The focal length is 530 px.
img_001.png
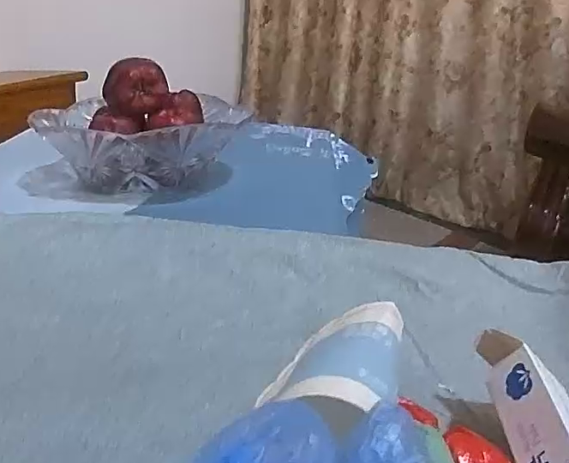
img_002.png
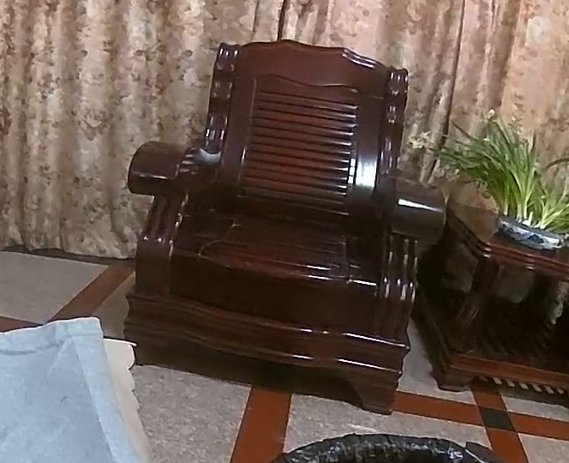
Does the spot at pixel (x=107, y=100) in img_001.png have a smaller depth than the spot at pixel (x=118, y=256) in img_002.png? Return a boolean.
True

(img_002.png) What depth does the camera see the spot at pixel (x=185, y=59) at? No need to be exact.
203 cm.

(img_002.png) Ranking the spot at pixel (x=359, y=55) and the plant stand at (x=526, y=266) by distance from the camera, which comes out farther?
The spot at pixel (x=359, y=55).

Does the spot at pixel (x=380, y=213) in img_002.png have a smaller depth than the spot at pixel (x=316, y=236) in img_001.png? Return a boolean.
False

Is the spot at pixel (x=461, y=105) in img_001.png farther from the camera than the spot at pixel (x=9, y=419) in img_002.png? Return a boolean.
True

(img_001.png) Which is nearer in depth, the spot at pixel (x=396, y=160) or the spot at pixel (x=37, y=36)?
The spot at pixel (x=37, y=36).

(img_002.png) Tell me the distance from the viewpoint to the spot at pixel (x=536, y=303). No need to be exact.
211 cm.

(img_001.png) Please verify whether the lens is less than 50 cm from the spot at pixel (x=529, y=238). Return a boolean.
False

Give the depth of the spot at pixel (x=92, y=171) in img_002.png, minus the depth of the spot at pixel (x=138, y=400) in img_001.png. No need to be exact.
192 cm.

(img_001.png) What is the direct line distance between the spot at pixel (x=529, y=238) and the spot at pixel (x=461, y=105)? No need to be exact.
99 cm.

